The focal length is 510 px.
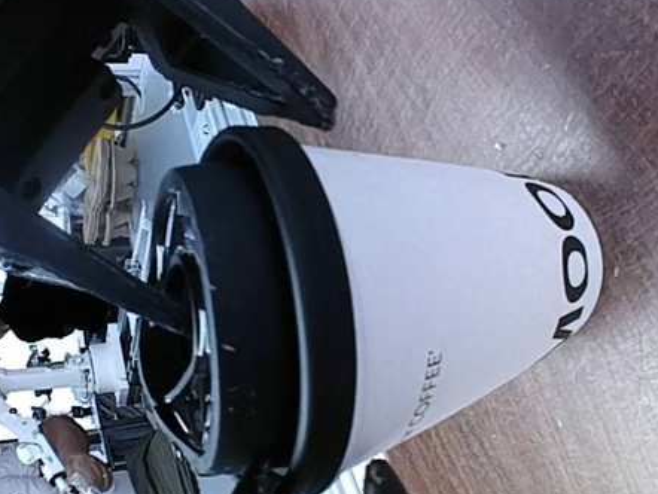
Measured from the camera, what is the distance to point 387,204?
0.10 metres

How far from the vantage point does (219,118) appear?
0.44m

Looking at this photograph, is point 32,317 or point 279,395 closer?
point 279,395

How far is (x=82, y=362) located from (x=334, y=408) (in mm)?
1069

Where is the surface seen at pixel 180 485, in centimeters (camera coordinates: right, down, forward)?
(-22.3, 37.0, 69.7)

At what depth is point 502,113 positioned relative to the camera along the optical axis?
0.18 metres

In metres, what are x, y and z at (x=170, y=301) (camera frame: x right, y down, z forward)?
(-0.033, 0.011, 0.101)

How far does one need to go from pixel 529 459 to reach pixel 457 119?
0.14 meters

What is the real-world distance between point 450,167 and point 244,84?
5.9 centimetres

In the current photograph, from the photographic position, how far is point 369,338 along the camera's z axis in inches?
3.51

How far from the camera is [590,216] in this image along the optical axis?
0.499 ft

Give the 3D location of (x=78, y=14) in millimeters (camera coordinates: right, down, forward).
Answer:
(-70, -64, 118)

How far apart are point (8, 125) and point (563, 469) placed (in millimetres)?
220

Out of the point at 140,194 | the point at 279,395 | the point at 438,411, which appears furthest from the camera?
the point at 140,194

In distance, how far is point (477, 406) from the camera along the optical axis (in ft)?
0.67

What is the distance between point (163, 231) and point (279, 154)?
0.04 m

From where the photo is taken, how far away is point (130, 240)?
879 mm

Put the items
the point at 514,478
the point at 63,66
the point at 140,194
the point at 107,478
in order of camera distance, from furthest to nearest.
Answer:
1. the point at 107,478
2. the point at 140,194
3. the point at 514,478
4. the point at 63,66

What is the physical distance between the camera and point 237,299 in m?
0.08

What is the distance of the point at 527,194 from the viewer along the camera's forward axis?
136 millimetres

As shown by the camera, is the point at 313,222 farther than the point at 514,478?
No

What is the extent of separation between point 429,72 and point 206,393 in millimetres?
170

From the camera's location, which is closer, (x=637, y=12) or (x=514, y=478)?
(x=637, y=12)
